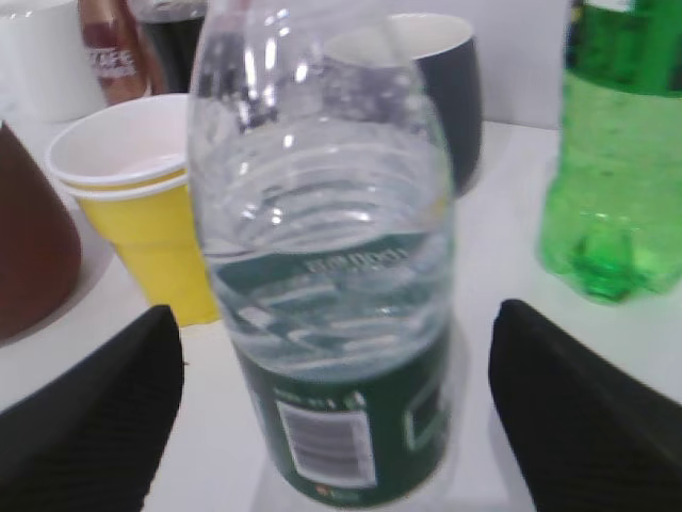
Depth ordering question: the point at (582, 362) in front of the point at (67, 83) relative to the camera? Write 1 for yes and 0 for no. 1
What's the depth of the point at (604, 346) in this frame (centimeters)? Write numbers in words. Nineteen centimetres
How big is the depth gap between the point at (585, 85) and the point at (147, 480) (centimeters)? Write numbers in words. Seven centimetres
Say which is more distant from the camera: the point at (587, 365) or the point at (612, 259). The point at (612, 259)
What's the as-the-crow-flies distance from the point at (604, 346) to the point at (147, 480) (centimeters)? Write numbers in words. Sixteen centimetres
